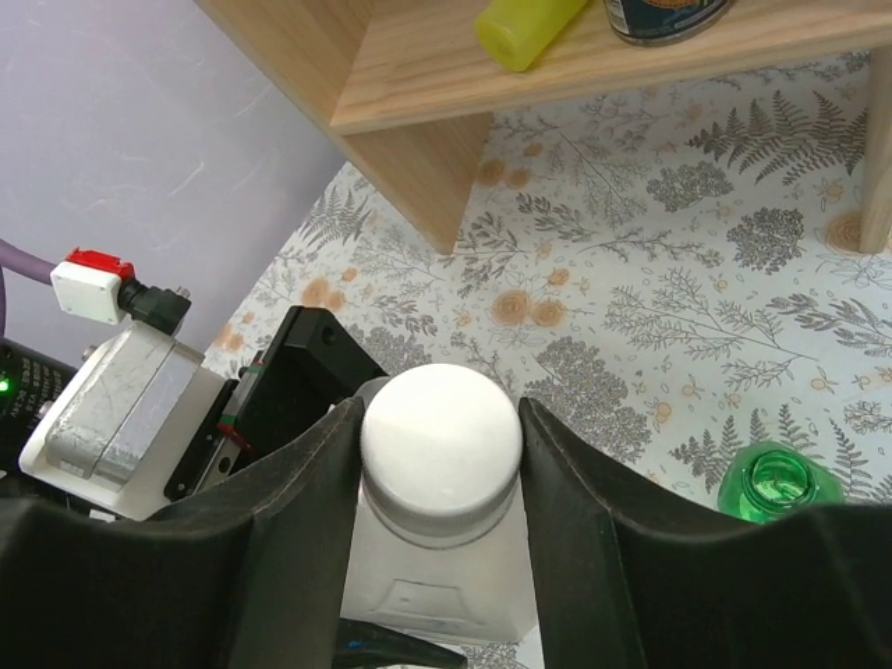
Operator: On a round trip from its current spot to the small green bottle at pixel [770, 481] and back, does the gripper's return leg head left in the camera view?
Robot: yes
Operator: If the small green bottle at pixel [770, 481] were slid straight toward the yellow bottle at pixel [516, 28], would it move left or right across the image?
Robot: left
